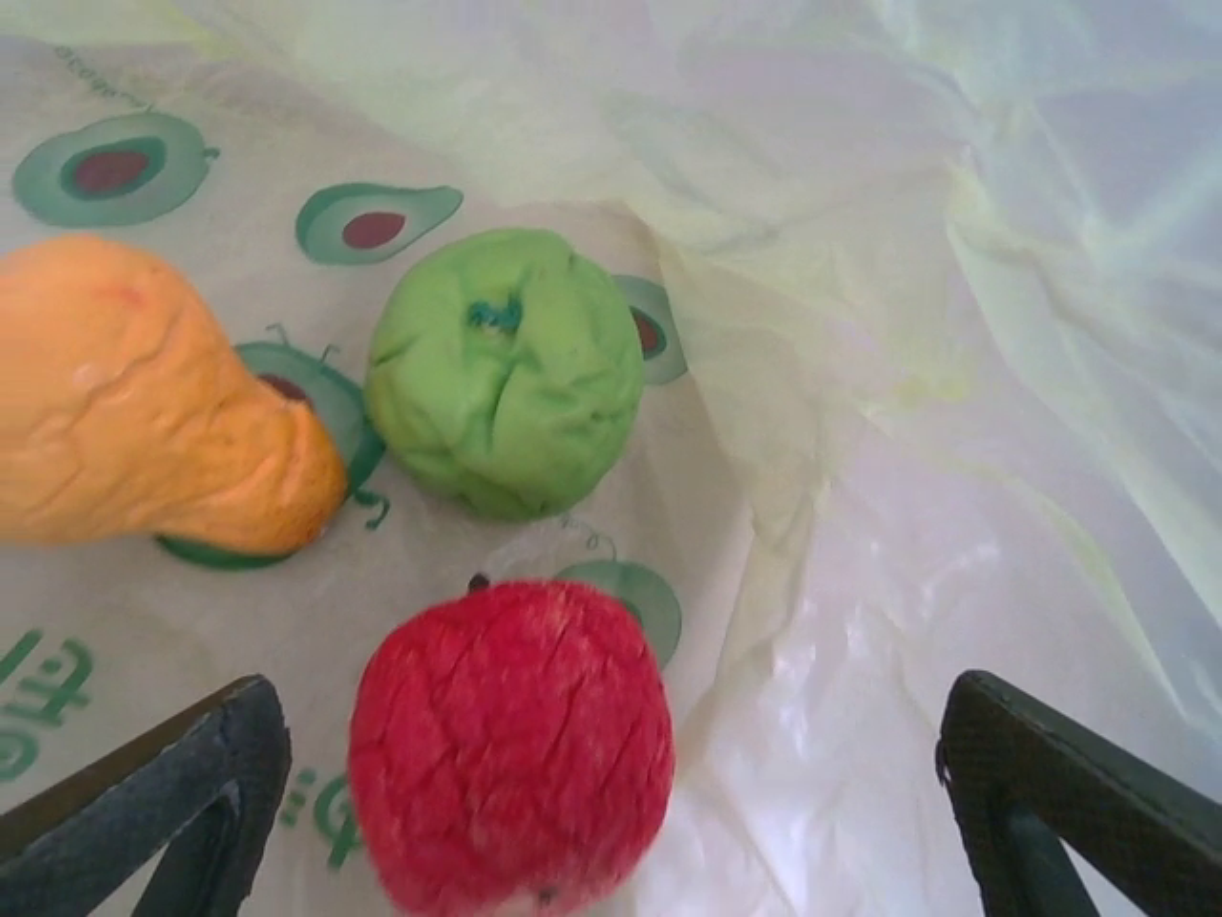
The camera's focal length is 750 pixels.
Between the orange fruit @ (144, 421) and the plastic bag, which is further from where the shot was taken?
the plastic bag
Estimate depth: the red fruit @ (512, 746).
124 millimetres
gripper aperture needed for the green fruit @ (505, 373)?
64 millimetres
